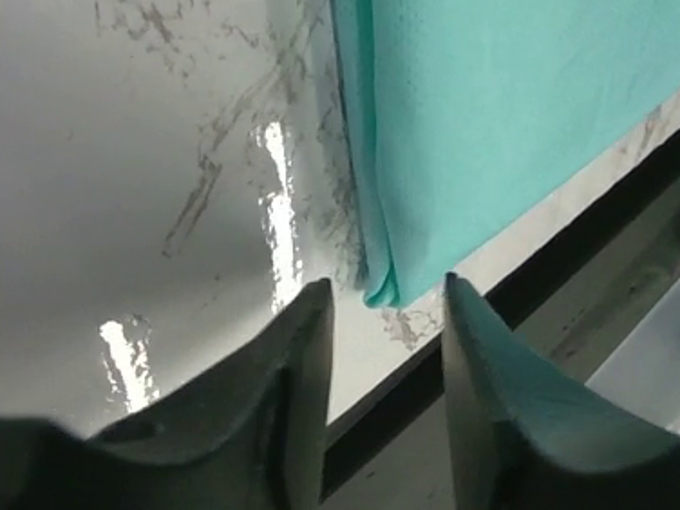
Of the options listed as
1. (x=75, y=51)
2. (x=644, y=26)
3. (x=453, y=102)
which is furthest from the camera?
(x=644, y=26)

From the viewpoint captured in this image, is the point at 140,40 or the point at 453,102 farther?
the point at 453,102

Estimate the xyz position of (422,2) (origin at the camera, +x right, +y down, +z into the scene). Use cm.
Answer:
(1.5, -4.5, 12.3)

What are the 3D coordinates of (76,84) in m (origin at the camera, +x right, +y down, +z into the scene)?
(-0.036, -0.024, 0.098)

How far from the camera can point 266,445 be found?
0.250 feet

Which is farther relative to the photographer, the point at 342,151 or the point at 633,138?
the point at 633,138

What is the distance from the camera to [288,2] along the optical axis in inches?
4.59

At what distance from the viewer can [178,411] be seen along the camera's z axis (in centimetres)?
8.3

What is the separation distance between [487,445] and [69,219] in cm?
7.0

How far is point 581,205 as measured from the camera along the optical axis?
26.5 cm

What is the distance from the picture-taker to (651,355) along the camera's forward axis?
1.698 feet

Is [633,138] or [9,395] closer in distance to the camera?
[9,395]

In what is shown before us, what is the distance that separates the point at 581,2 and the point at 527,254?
105mm

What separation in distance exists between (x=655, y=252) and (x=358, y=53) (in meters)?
0.294

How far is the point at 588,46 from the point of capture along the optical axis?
0.583 feet

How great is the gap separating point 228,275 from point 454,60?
0.202 ft

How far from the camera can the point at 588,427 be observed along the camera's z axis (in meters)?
0.074

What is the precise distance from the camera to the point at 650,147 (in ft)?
0.955

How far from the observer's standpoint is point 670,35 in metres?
0.216

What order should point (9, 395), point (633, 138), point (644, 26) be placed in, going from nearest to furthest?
point (9, 395) < point (644, 26) < point (633, 138)

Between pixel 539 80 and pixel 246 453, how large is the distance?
130mm

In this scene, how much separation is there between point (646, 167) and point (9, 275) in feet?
0.981

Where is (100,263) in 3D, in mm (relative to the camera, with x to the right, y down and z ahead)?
(-39, 1, 118)
